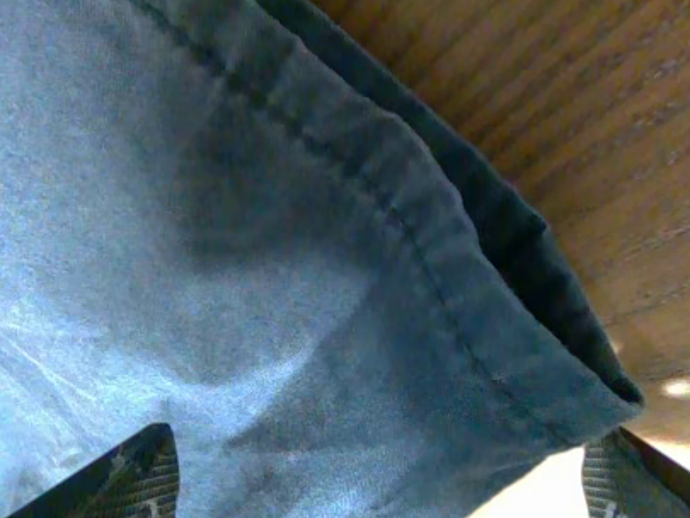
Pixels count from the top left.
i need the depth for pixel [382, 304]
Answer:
9.8 cm.
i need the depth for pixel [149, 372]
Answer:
13.9 cm.
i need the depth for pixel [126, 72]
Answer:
10.5 cm.
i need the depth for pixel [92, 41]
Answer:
10.6 cm.
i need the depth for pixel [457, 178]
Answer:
8.5 cm.
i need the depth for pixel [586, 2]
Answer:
7.0 cm.
